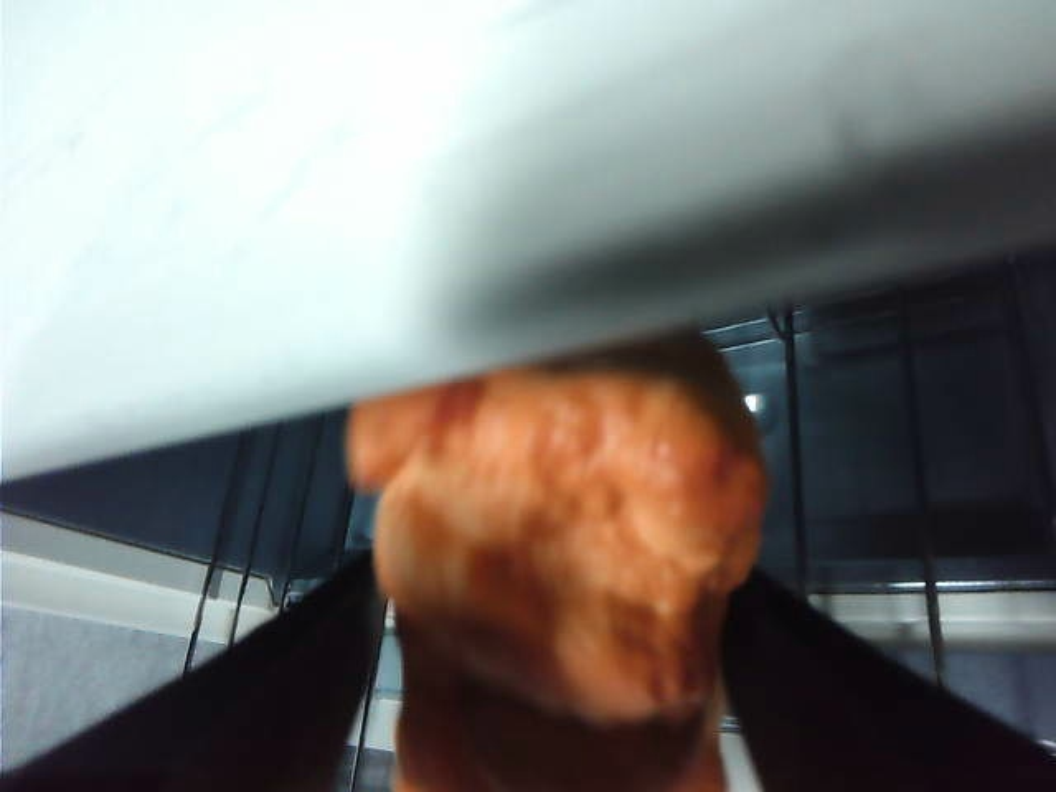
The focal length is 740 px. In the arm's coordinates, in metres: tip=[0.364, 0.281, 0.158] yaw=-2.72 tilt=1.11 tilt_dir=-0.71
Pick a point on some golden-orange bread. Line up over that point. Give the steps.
Golden-orange bread: pixel (570, 512)
Going straight down, the gripper lands at: (547, 572)
Offset right in the picture: about 0.028 m
Offset up in the picture: about -0.007 m, after correcting for the viewing angle (in raw pixels, the point is above the landing spot)
Picture right, in the arm's axes = (cos(yaw), sin(yaw)) = (cos(-2.72), sin(-2.72)) = (-0.912, -0.409)
Picture up, in the arm's axes = (-sin(yaw), cos(yaw)) = (0.409, -0.912)
Move = offset right * picture right + offset up * picture up = 0.028 * (-0.912, -0.409) + (-0.007) * (0.409, -0.912) = (-0.028, -0.005) m
New position = tip + move = (0.364, 0.281) + (-0.028, -0.005) = (0.336, 0.276) m
Distance to move = sqrt((-0.028)^2 + (-0.005)^2) = 0.028 m
Lined up already (within 0.02 m)? 0.028 >= 0.02, so no
